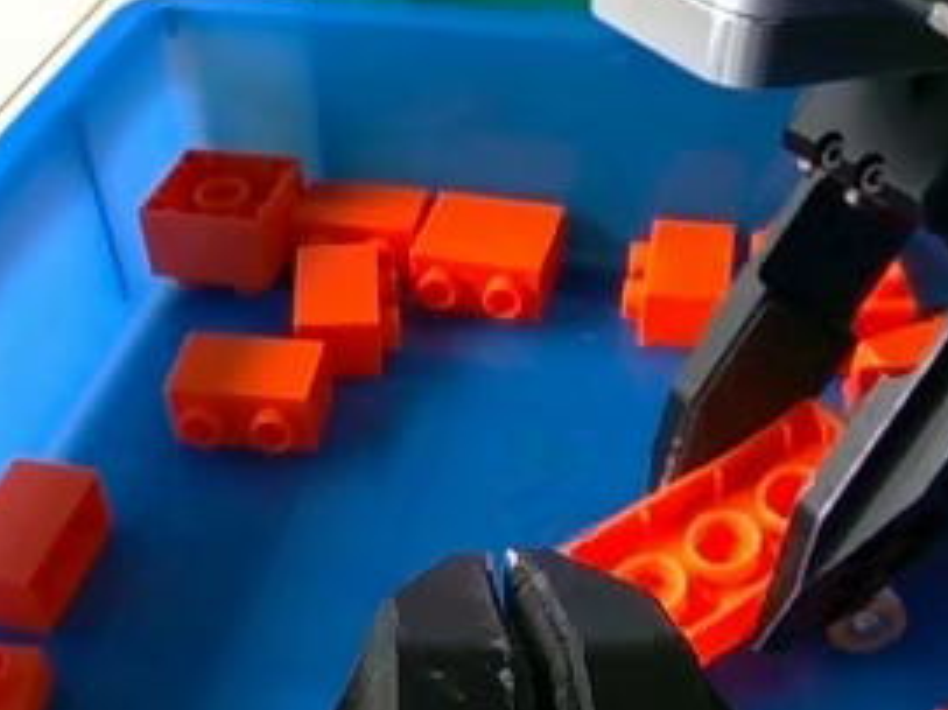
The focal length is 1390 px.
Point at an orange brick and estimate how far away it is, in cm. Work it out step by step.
Position in the image: (348, 285)
Endpoints: (295, 309), (397, 309)
Apparent size = 397 - 295 = 102 px
Physical size: about 2.2 cm
Depth = focal length * physical size / apparent size = 1390 * 2.2 / 102 = 30.0 cm
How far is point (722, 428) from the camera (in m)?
0.250
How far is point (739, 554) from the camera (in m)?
0.233
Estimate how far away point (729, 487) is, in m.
0.243
